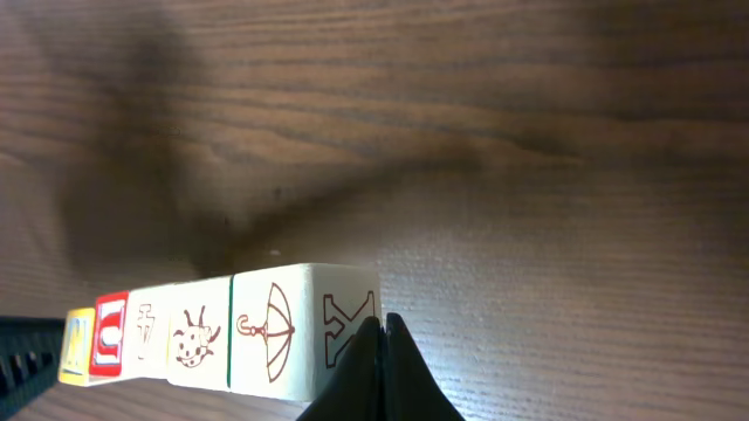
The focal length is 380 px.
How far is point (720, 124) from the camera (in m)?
0.165
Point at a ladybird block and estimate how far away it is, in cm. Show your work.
Position in the image: (199, 325)
Opposite edges: (197, 386), (200, 280)
Apparent size = sqrt((200 - 197)^2 + (386 - 280)^2) = 106 px
Real size: about 2.8 cm
Depth = focal length * real size / apparent size = 380 * 2.8 / 106 = 10.0 cm
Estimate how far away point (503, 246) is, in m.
0.185
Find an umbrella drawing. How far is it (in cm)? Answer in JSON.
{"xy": [276, 329], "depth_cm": 8.9}
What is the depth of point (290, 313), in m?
0.089
